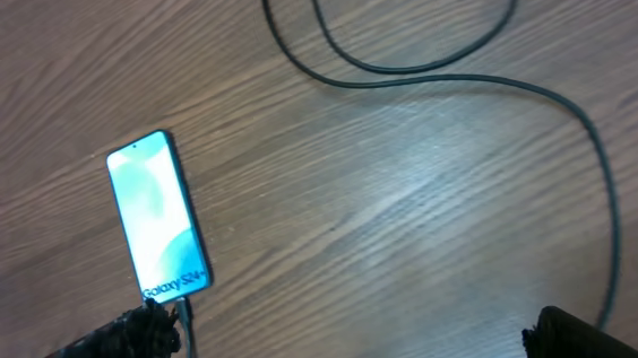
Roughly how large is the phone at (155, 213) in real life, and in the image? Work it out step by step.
True size ≈ 15.7 cm
Edges: (135, 140), (179, 296)
Apparent size = sqrt((179 - 135)^2 + (296 - 140)^2) = 162 px
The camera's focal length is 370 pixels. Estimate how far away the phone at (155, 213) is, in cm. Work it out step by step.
Distance from the camera = focal length * true size / apparent size = 370 * 15.7 / 162 = 35.9 cm
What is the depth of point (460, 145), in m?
0.297
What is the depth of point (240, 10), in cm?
34.8
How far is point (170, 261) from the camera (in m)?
0.339
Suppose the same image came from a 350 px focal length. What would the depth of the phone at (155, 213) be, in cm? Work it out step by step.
Distance from the camera = focal length * true size / apparent size = 350 * 15.7 / 162 = 33.9 cm
